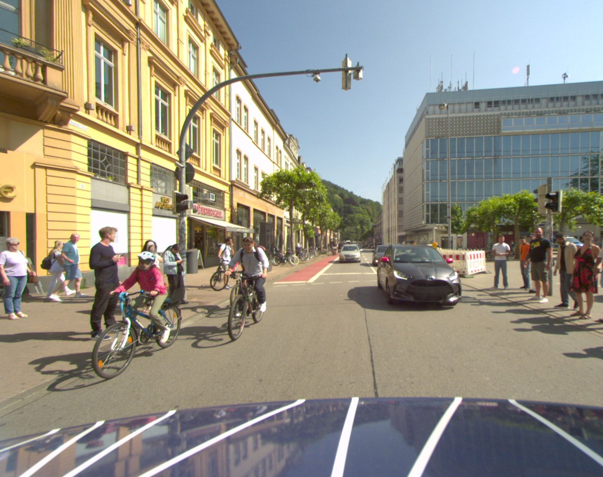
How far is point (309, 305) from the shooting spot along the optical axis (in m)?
8.23

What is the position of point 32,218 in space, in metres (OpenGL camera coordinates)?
(-7.91, 0.57, -10.94)

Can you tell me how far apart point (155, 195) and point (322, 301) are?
1035cm

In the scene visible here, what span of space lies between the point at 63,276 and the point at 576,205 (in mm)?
30168

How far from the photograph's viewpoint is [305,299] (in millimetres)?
9022

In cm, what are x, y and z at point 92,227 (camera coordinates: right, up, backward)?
(-706, 36, -1223)

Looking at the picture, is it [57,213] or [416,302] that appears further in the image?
[57,213]

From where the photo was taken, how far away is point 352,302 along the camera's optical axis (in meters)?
8.13

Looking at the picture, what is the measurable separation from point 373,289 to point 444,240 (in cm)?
4799

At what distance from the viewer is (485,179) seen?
5207cm

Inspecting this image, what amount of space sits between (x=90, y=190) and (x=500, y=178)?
59.9 meters

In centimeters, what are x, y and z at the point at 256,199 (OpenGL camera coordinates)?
(-366, 343, -2863)

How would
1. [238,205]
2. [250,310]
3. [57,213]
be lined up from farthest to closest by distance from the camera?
[238,205] → [57,213] → [250,310]

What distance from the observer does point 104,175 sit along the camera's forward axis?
562 inches

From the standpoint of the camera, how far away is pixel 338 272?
56.5 feet

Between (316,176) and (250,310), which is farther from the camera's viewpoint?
(316,176)

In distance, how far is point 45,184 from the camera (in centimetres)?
1071

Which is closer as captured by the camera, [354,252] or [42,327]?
[42,327]

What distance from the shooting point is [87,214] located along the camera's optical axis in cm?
1187

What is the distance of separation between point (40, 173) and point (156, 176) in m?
5.77

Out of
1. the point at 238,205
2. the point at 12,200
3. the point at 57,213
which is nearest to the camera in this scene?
the point at 12,200

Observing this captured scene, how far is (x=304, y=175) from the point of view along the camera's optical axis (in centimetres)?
2307

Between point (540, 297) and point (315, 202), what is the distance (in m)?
18.8
